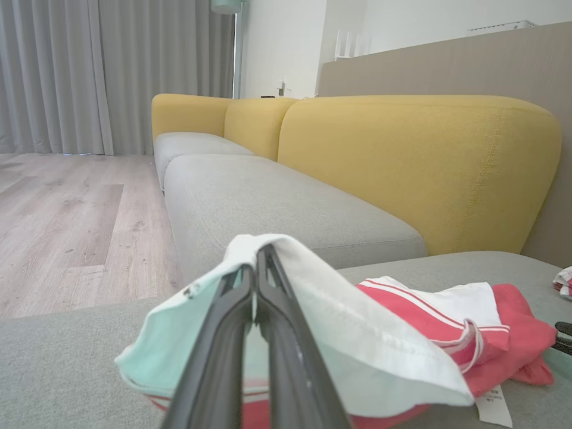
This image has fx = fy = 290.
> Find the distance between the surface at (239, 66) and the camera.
around 3230 millimetres
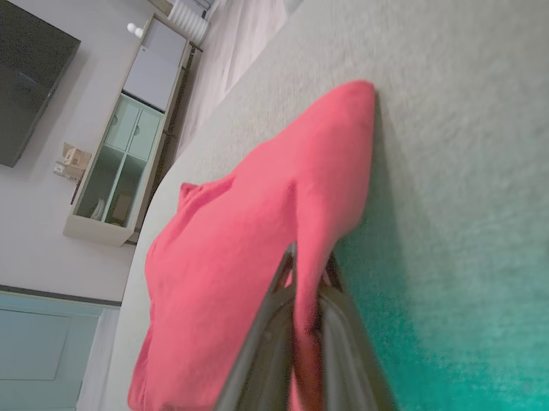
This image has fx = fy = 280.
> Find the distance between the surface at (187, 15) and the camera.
around 2974 millimetres
